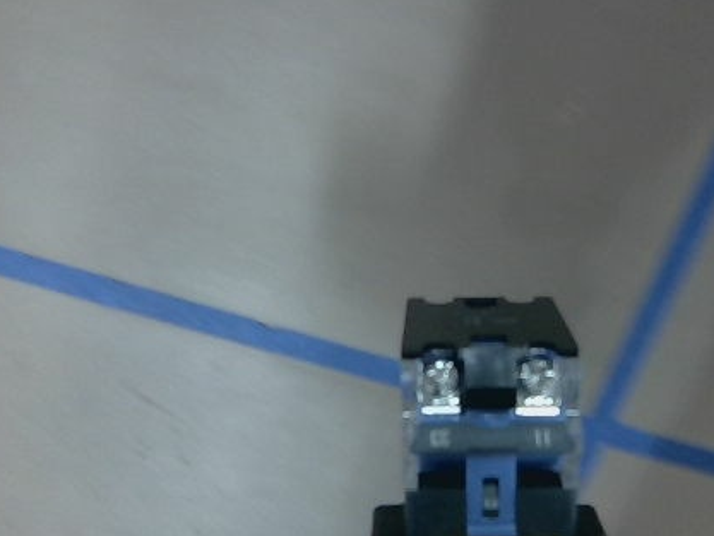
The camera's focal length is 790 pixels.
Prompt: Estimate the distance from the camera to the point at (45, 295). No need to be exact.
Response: approximately 0.26 m

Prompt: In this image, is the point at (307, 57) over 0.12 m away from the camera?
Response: yes

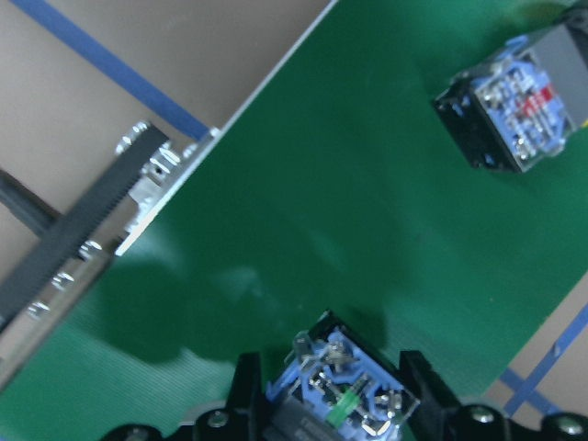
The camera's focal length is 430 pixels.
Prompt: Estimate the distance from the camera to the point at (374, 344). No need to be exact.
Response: approximately 0.17 m

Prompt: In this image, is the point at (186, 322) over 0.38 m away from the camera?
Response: no

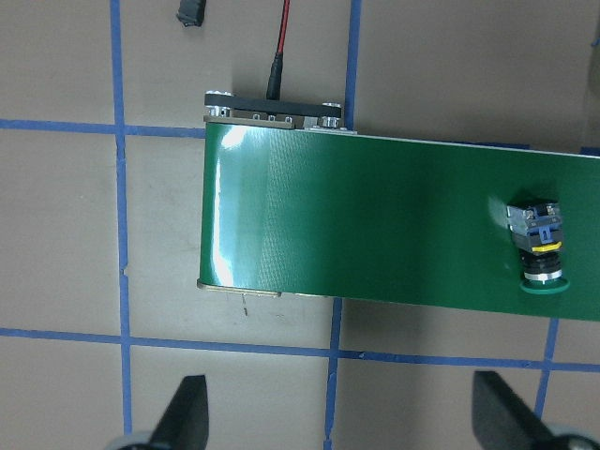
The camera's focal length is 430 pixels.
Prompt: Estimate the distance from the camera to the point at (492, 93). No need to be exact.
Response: approximately 0.44 m

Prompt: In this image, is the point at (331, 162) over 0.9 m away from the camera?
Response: no

